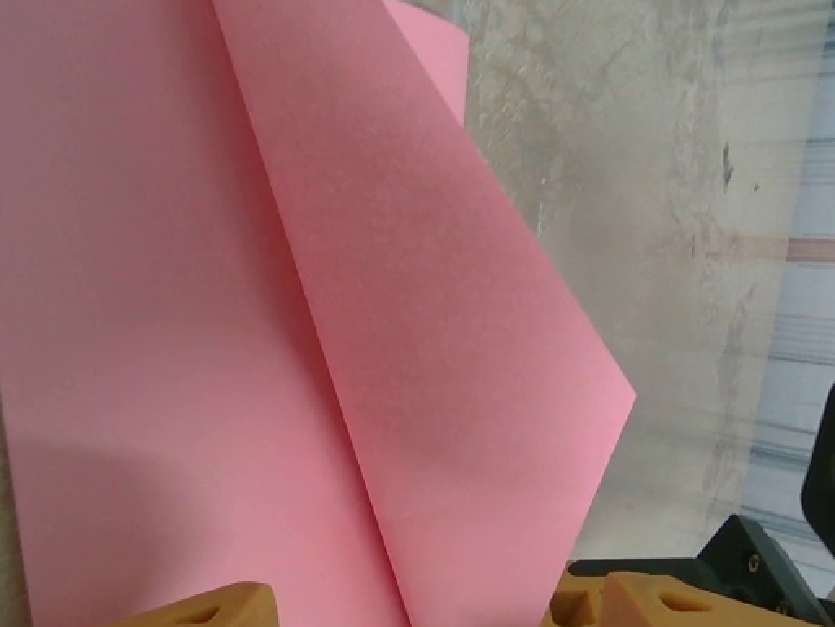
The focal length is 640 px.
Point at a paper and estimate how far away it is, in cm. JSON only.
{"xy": [240, 311], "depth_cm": 10.6}
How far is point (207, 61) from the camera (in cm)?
9.4
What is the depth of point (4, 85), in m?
0.073
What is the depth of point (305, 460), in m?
0.124
